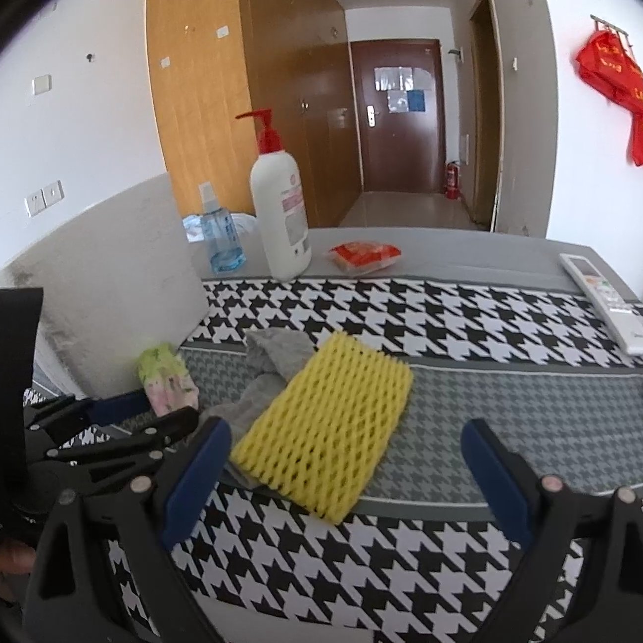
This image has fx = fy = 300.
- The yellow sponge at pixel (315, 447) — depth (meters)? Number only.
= 0.156
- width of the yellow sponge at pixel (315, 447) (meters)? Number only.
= 0.069
